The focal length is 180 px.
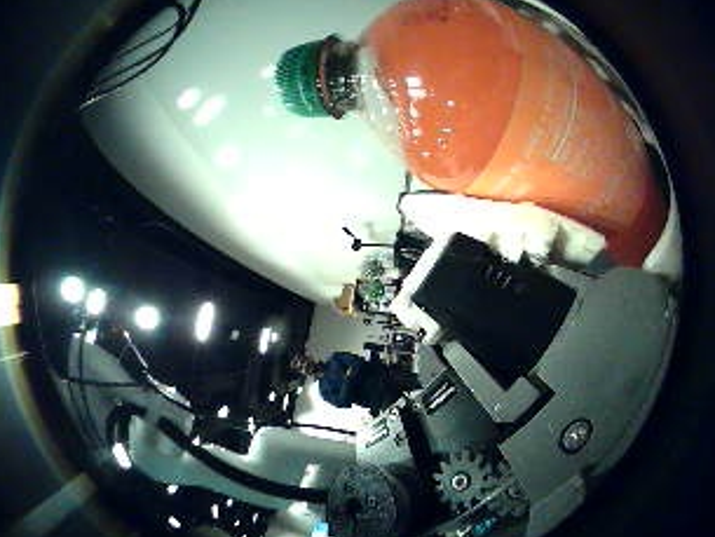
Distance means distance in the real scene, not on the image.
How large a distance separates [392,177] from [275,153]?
691 mm

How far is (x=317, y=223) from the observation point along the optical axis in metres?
1.53

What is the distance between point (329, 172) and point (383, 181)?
12.50 inches

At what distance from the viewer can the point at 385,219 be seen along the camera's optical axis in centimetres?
127.8

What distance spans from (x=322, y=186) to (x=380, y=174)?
400 millimetres

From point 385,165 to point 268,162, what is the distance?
0.72 meters

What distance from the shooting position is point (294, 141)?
79.7 cm

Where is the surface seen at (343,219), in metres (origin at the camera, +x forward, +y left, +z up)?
(1.393, 0.111, 0.387)

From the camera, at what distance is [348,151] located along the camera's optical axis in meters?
0.81

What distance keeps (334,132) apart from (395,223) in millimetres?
767

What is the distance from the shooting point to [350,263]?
86.83 inches

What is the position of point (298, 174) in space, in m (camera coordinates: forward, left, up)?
(1.028, 0.369, 0.589)

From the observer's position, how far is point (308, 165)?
3.093ft

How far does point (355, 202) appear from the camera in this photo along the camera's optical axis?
1184mm

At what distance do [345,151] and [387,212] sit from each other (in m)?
0.51

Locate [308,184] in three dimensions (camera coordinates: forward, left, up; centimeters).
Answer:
(109.5, 32.3, 55.2)

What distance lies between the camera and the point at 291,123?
0.69m

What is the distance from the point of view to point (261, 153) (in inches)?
34.99
